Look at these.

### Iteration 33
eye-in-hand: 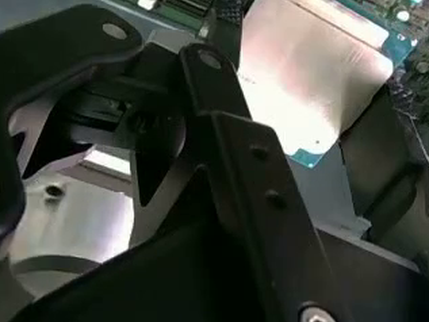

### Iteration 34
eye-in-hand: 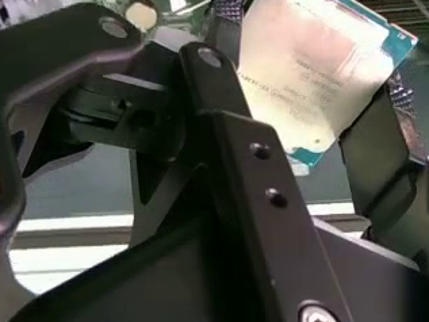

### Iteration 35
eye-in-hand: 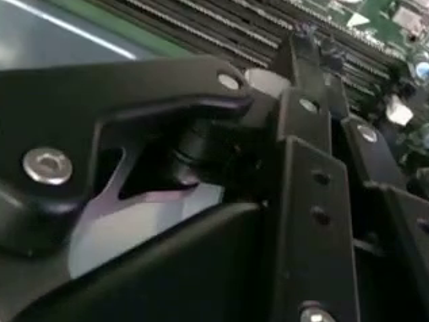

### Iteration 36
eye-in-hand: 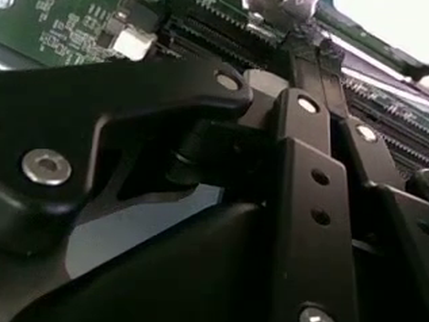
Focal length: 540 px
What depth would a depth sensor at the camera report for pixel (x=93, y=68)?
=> 0.096m
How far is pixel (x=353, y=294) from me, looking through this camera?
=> 0.071m
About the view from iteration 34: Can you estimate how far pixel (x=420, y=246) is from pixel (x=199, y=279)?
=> 0.049m
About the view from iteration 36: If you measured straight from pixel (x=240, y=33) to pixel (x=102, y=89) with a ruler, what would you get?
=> 0.076m
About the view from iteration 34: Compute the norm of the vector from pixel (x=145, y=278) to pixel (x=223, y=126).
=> 0.030m
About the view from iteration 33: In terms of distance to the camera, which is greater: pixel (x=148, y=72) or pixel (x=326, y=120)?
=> pixel (x=326, y=120)
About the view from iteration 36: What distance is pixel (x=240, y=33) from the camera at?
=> 0.158m
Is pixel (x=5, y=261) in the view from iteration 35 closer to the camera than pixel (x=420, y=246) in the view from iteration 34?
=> yes
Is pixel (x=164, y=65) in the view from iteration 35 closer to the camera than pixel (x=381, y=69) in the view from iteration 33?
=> yes
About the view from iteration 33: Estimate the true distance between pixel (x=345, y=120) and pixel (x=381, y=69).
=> 0.019m
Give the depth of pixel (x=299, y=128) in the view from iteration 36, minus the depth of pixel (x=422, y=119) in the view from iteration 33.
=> -0.276m
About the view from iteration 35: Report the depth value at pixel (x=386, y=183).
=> 0.105m
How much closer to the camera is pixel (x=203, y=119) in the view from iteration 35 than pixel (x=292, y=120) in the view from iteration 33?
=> 0.048m
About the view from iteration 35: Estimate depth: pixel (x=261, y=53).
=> 0.213m
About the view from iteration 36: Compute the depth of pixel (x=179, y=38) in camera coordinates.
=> 0.156m
